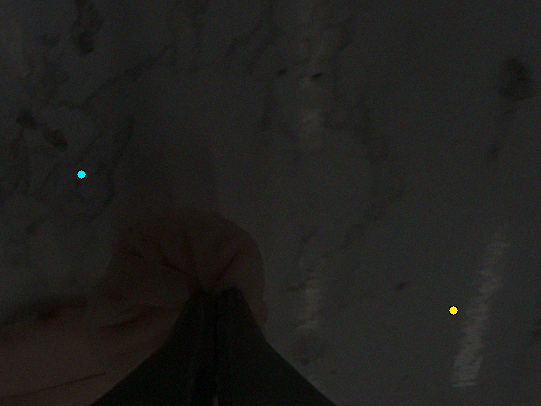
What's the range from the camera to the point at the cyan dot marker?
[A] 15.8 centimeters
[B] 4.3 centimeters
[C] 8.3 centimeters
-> A
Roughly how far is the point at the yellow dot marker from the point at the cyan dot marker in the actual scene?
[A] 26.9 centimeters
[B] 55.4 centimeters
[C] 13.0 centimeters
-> C
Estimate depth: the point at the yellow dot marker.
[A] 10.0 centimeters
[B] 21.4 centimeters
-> B
